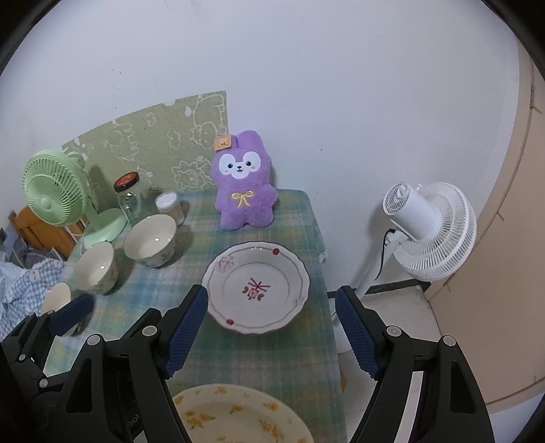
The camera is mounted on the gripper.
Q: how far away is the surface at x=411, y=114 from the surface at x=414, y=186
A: Straight-line distance, the surface at x=414, y=186 to the surface at x=411, y=114: 25.4 cm.
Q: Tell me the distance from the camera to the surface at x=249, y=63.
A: In camera coordinates, the surface at x=249, y=63 has a depth of 33.9 cm.
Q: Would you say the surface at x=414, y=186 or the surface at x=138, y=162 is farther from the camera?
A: Measured from the camera, the farther of the surface at x=414, y=186 and the surface at x=138, y=162 is the surface at x=414, y=186.
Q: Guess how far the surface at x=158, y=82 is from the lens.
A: The z-distance from the camera to the surface at x=158, y=82 is 34.1 cm.
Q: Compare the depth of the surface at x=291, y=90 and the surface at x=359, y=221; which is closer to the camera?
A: When the surface at x=291, y=90 and the surface at x=359, y=221 are compared by distance to the camera, the closer is the surface at x=291, y=90.
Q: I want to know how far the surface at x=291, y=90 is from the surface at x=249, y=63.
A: Straight-line distance, the surface at x=291, y=90 to the surface at x=249, y=63: 11.3 cm.
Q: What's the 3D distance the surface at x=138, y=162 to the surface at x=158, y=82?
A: The distance from the surface at x=138, y=162 to the surface at x=158, y=82 is 23.6 cm.
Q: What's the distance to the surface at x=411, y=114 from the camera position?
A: Seen from the camera, the surface at x=411, y=114 lies at a depth of 40.2 cm.
